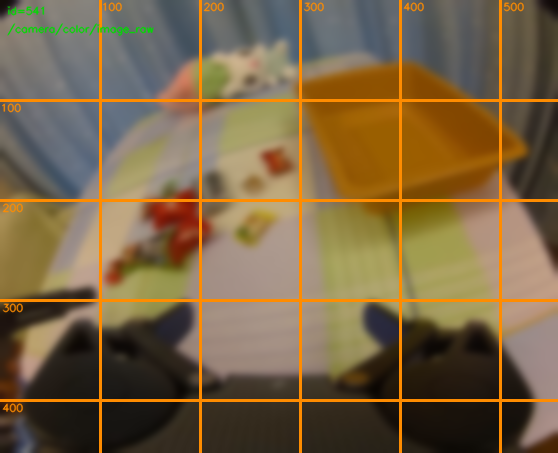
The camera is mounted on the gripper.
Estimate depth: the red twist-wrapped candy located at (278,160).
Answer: About 13.2 inches.
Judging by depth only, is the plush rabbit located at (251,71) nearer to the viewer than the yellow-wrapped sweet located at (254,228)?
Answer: No
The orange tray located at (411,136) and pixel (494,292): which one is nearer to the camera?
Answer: Pixel (494,292) is closer.
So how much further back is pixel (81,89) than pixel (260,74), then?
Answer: 5.6 inches.
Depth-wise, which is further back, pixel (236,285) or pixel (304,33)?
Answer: The farther one is pixel (304,33).
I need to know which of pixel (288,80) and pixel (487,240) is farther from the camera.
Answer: Pixel (288,80).
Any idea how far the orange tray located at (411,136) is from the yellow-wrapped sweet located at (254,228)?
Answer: Straight line: 9.8 inches.
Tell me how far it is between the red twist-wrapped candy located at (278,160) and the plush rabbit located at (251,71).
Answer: ~13.0 inches
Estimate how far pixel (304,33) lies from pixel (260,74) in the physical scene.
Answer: Just about 12.2 inches.
